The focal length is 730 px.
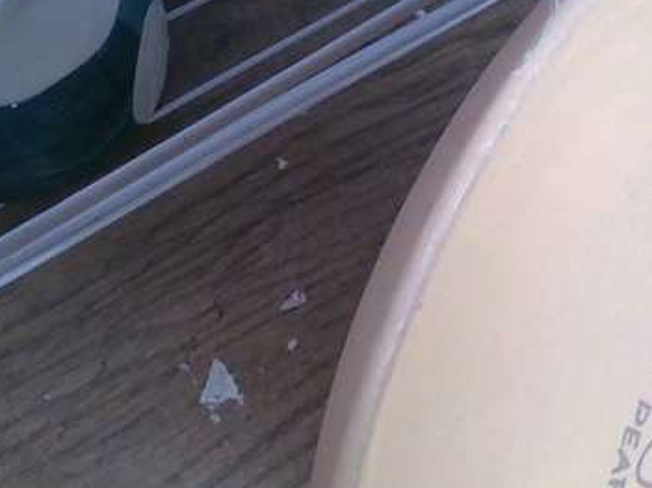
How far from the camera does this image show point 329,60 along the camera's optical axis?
0.963 feet

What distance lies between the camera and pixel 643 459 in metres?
0.132

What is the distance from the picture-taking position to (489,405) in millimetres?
110

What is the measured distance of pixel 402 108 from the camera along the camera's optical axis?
299 millimetres

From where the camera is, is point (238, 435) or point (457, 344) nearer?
point (457, 344)

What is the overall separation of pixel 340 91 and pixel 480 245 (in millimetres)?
201

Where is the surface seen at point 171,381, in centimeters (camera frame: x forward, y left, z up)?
(25.9, 5.6, -5.0)

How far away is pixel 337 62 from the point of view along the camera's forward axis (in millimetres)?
293

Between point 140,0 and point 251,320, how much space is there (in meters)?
0.117

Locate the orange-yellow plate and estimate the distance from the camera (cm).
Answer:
[638,292], 12.3 cm

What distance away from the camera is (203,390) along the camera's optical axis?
0.856 ft

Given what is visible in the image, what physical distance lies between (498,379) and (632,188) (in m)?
0.037

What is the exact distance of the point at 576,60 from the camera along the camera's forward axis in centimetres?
10.0

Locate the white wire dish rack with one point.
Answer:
(80, 208)

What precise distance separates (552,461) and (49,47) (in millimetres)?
160

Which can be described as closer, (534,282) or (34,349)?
(534,282)

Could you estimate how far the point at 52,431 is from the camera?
0.809ft

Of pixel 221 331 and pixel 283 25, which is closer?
pixel 221 331

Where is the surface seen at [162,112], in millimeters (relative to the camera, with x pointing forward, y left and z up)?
(267, 60, 48)
